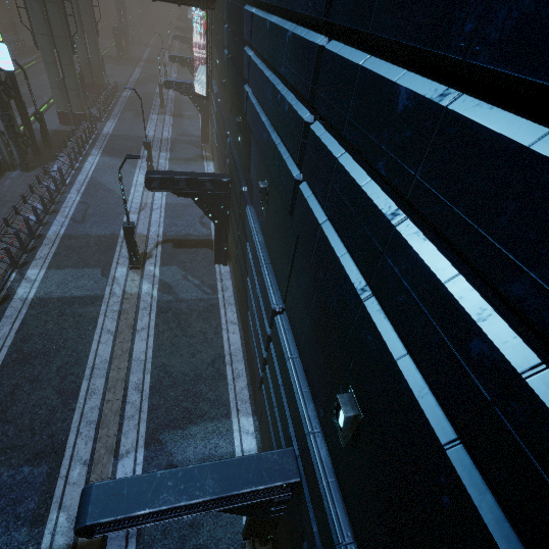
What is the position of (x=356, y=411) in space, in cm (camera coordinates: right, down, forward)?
(103, 171, 399)

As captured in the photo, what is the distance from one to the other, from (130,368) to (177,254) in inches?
283

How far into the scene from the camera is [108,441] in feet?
34.1

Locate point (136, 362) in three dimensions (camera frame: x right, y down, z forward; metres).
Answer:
(-5.27, 3.39, 12.66)

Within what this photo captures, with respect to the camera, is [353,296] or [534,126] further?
[353,296]

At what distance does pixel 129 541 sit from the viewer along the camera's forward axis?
28.3ft

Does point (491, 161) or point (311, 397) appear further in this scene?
point (311, 397)

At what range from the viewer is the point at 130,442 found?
34.3ft

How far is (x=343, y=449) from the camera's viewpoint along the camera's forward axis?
4484mm

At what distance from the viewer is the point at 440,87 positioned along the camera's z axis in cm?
234

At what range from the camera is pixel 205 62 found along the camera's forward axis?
2557cm

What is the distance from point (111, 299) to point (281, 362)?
431 inches

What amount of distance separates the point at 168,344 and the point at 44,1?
28.2m

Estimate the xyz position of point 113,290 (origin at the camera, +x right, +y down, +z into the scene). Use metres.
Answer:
(-7.40, 0.75, 15.39)

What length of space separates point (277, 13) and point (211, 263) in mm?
12233

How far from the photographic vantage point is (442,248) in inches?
96.4

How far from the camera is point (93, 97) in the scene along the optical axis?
37039 millimetres

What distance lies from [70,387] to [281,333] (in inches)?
354

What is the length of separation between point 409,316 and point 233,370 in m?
11.1

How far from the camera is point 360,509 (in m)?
4.03

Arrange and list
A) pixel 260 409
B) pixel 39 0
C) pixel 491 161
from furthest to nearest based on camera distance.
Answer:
pixel 39 0 > pixel 260 409 > pixel 491 161

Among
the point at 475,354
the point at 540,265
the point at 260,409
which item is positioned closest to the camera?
the point at 540,265

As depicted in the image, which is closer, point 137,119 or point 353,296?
point 353,296
